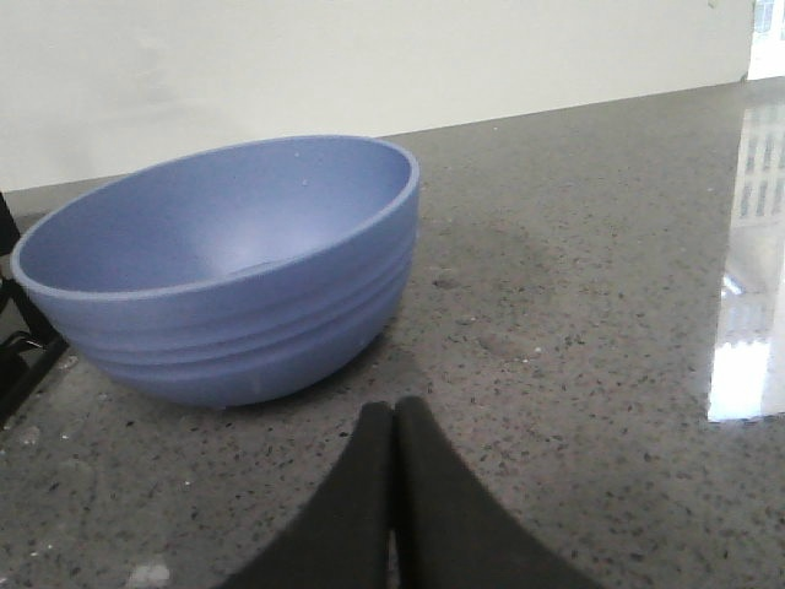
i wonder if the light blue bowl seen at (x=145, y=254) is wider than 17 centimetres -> No
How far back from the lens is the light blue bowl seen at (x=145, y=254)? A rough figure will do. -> 28 centimetres
